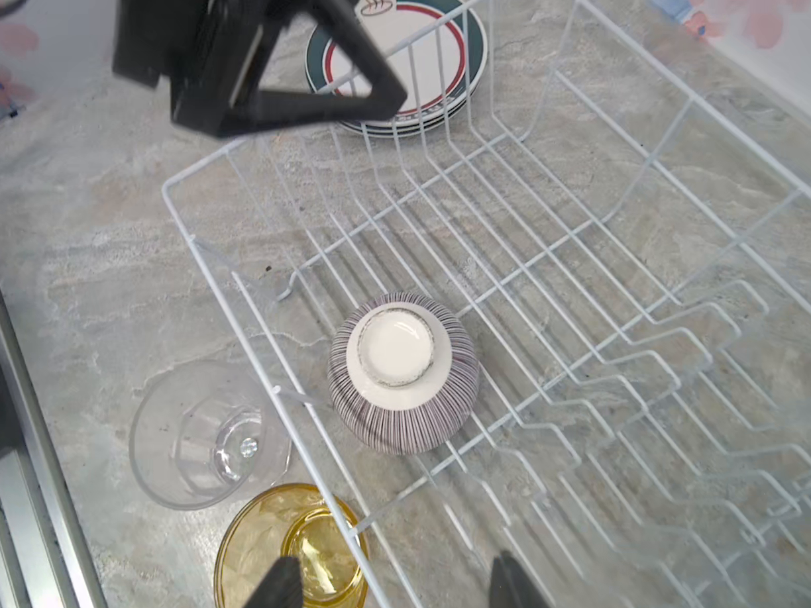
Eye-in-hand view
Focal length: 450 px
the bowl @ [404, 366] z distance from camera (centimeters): 27.7
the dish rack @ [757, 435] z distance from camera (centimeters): 32.7
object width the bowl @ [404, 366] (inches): 4.0
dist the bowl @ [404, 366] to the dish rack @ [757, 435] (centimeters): 27.1
